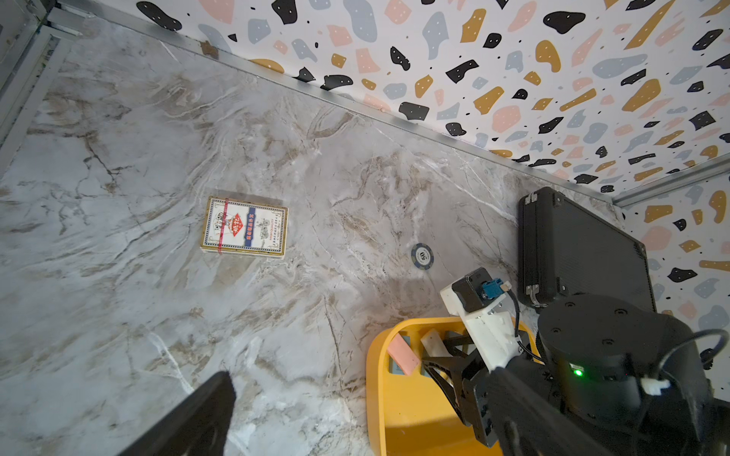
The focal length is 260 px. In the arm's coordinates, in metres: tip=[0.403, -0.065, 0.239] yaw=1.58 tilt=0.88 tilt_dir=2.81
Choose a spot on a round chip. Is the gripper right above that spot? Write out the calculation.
Round chip: pixel (422, 254)
Going straight down, the gripper lands at: (285, 351)
Gap right in the image ≈ 0.190 m
Gap up in the image ≈ 0.128 m
Image right, in the arm's axes = (cos(yaw), sin(yaw)) = (cos(1.58), sin(1.58)) = (-0.009, 1.000)
Image up, in the arm's axes = (-sin(yaw), cos(yaw)) = (-1.000, -0.009)
Move = gap right × image right + gap up × image up = 0.190 × (-0.009, 1.000) + 0.128 × (-1.000, -0.009) = (-0.130, 0.189) m
New position = tip + move = (0.403, -0.065) + (-0.130, 0.189) = (0.273, 0.124) m
Length of the move = √((-0.130)² + 0.189²) = 0.229 m
Lined up (within 0.02 m)? 0.229 ≥ 0.02, so no
